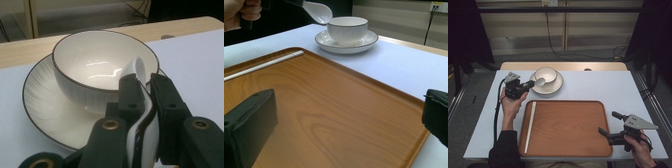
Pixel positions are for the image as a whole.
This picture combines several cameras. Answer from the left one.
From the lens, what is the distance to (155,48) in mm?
392

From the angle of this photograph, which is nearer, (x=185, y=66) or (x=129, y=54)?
(x=129, y=54)

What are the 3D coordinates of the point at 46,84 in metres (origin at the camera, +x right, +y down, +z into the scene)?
(-0.082, 0.001, 0.269)

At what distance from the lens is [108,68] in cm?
27.8

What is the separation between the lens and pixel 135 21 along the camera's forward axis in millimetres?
2025

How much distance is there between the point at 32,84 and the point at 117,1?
1597mm

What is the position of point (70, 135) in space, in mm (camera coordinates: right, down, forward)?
(-44, 56, 231)

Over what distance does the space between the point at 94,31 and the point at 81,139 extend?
13.3cm

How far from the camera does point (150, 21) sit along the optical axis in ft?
4.765

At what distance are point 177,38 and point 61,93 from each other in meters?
0.281

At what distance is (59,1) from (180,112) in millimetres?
1550

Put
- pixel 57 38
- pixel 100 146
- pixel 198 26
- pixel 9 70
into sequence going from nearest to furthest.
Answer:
pixel 100 146
pixel 9 70
pixel 57 38
pixel 198 26

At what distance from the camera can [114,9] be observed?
2160mm

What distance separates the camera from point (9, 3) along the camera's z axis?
1.290 m

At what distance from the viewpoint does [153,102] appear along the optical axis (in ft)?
0.276

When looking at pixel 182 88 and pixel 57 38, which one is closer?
pixel 182 88

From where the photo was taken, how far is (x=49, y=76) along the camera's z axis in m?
0.277
